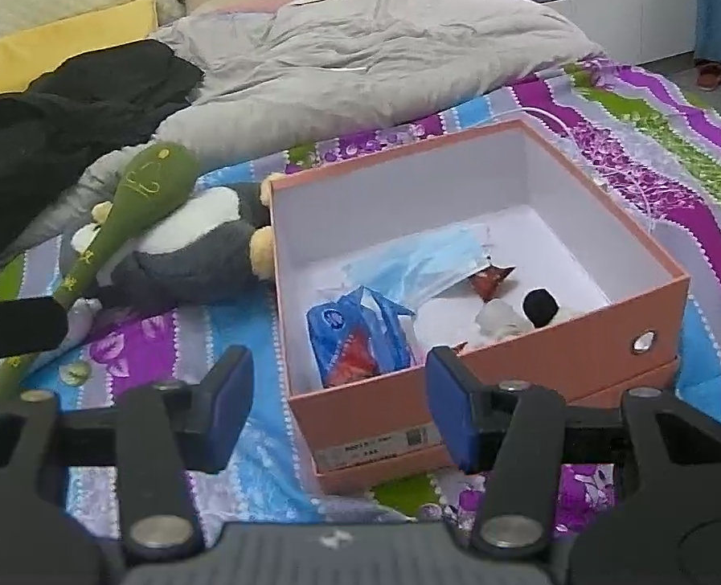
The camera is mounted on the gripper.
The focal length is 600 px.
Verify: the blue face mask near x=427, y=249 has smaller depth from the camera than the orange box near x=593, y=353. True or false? false
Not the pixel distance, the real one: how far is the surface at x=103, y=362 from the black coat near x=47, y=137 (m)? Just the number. 0.419
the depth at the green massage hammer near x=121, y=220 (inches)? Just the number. 25.7
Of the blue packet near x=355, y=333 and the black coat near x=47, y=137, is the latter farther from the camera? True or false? true
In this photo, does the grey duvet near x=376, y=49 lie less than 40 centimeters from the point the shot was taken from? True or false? false
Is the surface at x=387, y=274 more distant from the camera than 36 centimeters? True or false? true
